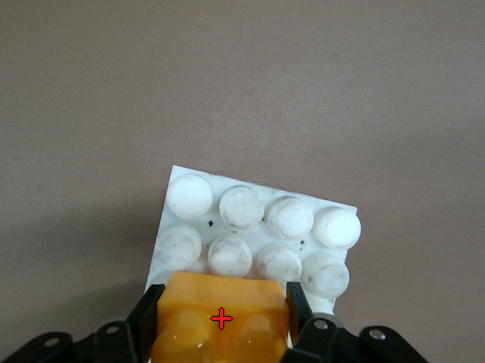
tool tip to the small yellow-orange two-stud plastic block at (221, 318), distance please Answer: Something like 2.8cm.
